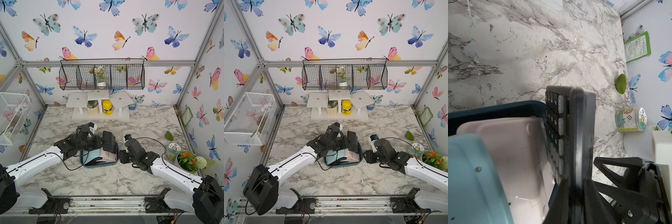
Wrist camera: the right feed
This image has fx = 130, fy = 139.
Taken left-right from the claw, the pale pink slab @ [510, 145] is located 6 cm to the left.
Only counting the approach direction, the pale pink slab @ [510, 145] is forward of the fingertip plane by 3 cm.
